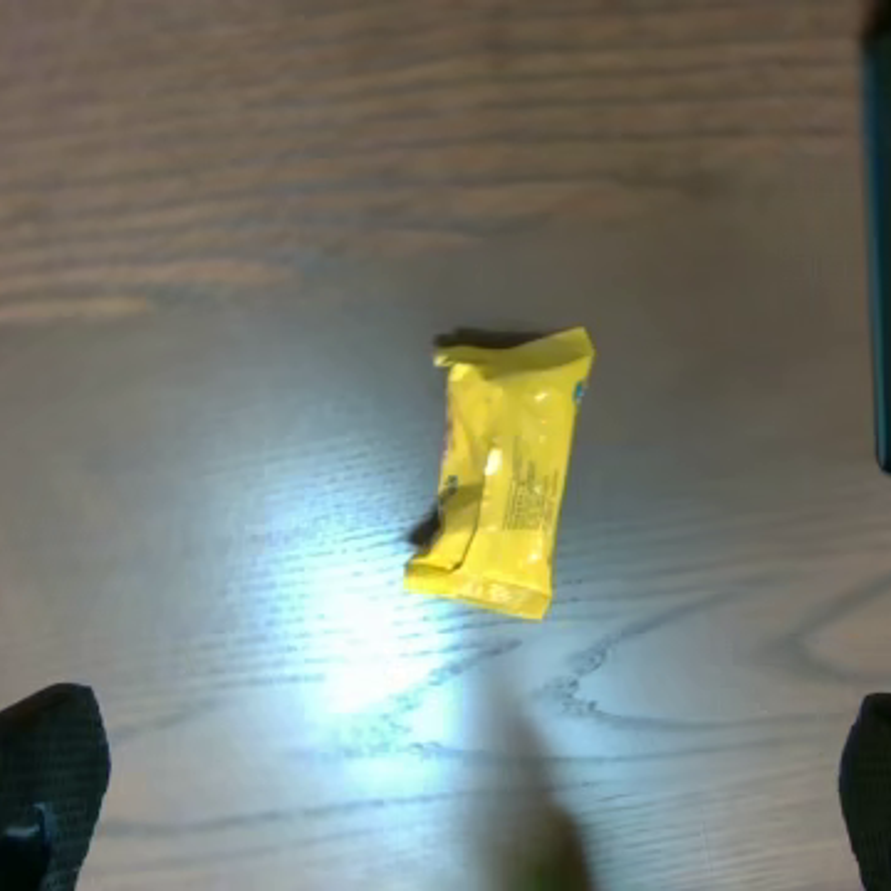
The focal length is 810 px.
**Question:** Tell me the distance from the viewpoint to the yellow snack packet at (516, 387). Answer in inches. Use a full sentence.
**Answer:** Looking through the camera, the yellow snack packet at (516, 387) is about 12.4in away.

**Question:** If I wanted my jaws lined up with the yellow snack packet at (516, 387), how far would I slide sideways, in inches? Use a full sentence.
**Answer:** To be in line with the yellow snack packet at (516, 387), the fingertips should slide 0.7in right.

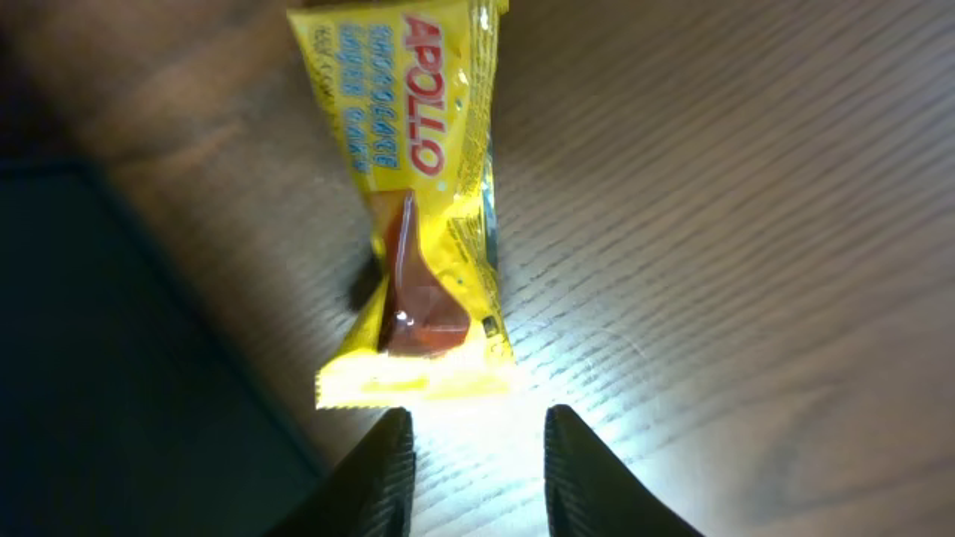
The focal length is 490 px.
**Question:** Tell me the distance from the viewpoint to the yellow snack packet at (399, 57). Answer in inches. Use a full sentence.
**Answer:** Looking through the camera, the yellow snack packet at (399, 57) is about 4.2in away.

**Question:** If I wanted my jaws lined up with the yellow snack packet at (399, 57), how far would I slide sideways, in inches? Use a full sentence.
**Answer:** To be in line with the yellow snack packet at (399, 57), the fingertips should slide 0.6in left.

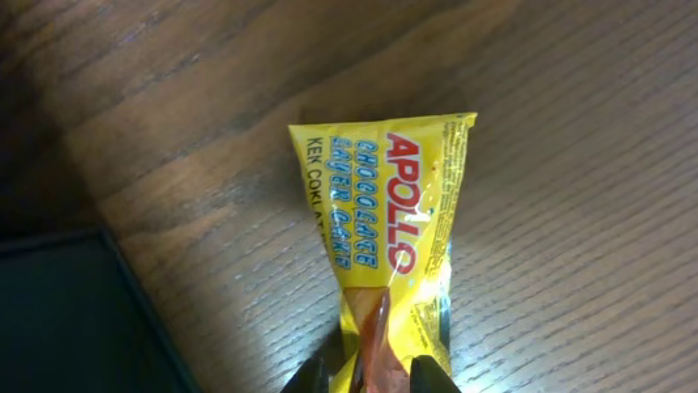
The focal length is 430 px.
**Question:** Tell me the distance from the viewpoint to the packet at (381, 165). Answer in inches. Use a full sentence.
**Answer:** Looking through the camera, the packet at (381, 165) is about 4.3in away.

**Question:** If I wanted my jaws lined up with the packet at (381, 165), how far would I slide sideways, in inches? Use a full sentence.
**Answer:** To be in line with the packet at (381, 165), the fingertips should slide 0.2in right.

